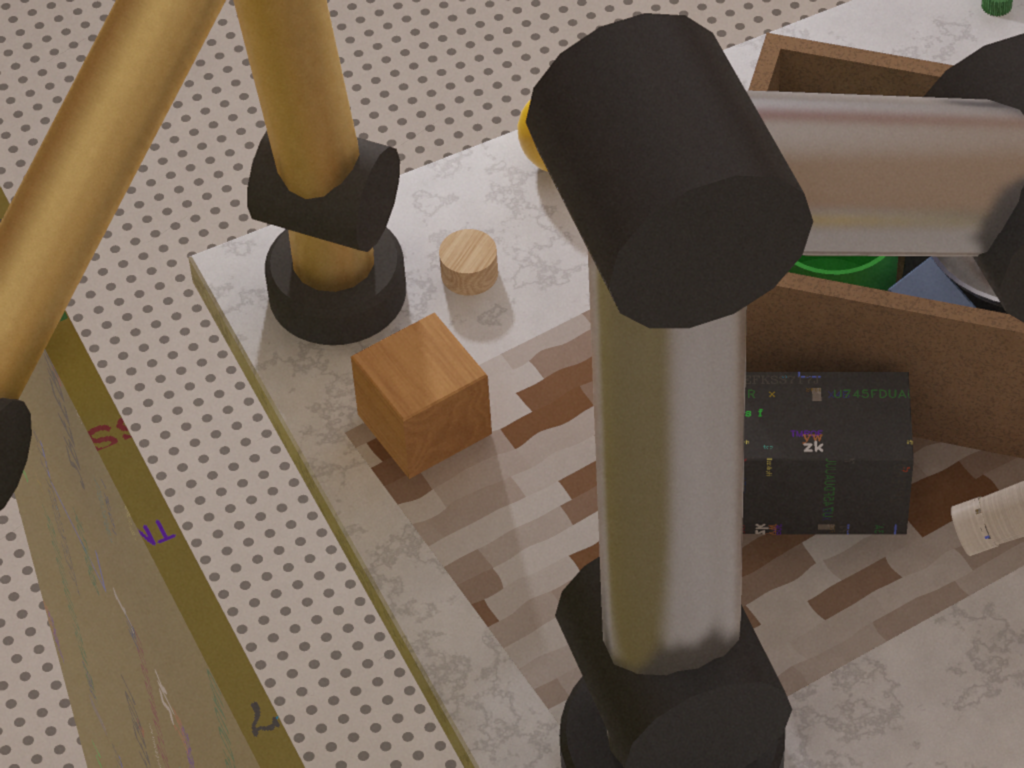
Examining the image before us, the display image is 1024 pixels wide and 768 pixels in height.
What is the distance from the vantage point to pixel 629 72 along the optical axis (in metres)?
1.49

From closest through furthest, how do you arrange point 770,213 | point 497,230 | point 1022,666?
point 770,213 → point 1022,666 → point 497,230

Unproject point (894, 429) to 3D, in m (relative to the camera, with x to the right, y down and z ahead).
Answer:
(0.225, 0.027, 1.963)

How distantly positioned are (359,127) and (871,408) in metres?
1.19

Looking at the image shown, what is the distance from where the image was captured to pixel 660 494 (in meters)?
1.65

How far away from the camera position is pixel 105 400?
1796 millimetres

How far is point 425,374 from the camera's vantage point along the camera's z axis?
2.02m

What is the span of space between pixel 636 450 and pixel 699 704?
0.21 metres

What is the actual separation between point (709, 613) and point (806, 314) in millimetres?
305

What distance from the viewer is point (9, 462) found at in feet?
5.92

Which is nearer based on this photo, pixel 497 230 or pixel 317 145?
pixel 317 145

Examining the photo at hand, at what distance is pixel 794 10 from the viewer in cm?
314.6

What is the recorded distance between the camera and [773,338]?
6.617 feet

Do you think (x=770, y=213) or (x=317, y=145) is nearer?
(x=770, y=213)

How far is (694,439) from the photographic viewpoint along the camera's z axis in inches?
63.58

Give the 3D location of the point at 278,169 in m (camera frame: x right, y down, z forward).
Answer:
(-0.141, -0.130, 2.022)

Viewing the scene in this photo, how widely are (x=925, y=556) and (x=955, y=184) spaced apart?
0.49 m

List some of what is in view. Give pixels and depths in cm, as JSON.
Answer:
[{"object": "block", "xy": [422, 395], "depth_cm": 201.2}]
